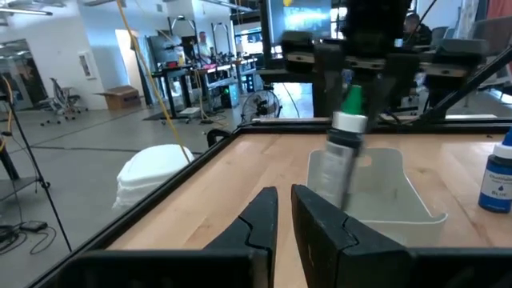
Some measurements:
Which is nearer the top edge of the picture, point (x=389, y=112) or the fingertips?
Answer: Point (x=389, y=112)
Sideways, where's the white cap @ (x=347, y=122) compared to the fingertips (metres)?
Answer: right by 0.068
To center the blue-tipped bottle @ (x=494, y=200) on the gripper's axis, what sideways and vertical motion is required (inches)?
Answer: right by 12.4 and down by 5.3
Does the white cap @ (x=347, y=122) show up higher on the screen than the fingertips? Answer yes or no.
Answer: Yes
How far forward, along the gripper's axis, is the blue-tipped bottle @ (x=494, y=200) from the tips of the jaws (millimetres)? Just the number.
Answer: 211
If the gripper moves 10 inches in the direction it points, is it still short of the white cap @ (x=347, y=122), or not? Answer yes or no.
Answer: No
